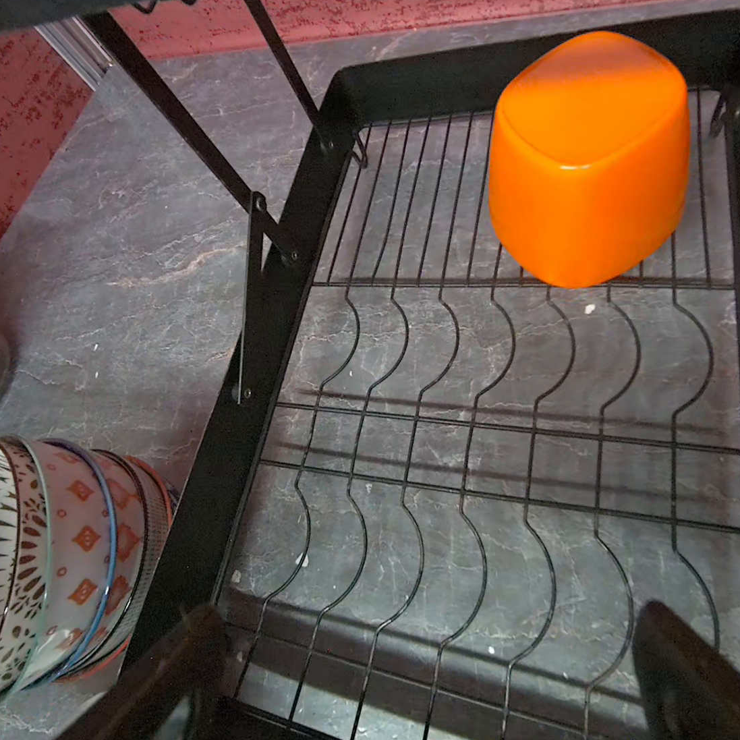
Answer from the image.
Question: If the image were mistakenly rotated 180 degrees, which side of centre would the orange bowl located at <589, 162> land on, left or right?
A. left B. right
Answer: A

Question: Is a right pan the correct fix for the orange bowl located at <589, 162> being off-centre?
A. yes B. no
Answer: A

